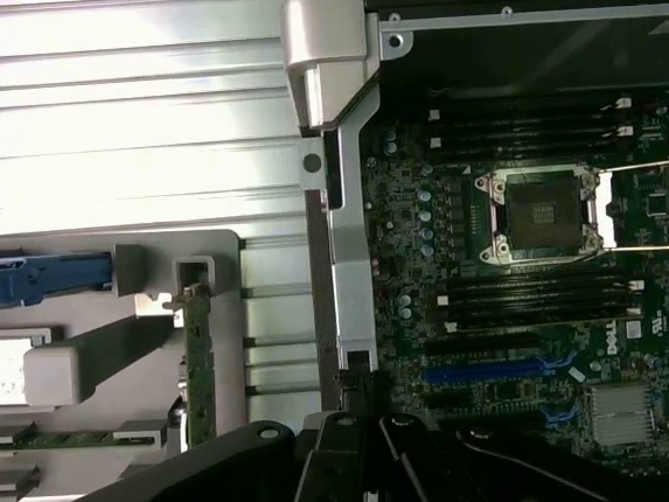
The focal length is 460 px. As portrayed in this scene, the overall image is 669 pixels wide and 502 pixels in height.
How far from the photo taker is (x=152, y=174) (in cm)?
37.1

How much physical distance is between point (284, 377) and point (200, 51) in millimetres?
272

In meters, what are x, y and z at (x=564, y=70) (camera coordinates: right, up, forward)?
(0.155, 0.122, 0.306)

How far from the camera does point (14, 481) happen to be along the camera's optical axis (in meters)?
0.35

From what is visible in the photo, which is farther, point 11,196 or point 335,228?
point 11,196

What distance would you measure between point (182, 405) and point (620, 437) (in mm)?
329

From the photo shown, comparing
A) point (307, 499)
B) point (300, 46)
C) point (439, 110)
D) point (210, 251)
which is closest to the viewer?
point (307, 499)

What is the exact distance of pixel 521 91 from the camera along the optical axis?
34.3cm

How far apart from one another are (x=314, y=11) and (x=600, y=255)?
28.6cm

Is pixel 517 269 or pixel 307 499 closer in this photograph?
pixel 307 499

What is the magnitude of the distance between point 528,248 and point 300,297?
182 millimetres

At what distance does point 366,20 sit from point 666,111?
0.29 meters

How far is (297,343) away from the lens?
14.73 inches

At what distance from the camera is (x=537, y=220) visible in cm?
35.1

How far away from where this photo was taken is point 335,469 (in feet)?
0.28

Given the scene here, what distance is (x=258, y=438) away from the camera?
3.90 inches

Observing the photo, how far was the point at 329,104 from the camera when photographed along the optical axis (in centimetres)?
20.4

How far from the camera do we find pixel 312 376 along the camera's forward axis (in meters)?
0.38

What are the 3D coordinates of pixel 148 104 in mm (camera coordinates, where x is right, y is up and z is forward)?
(-149, 118, 369)

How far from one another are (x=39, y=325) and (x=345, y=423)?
0.35 m

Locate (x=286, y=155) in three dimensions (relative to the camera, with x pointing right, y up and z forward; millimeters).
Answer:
(-38, 76, 369)

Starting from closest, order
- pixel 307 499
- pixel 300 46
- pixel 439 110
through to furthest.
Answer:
pixel 307 499 < pixel 300 46 < pixel 439 110

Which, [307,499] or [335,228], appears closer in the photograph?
[307,499]
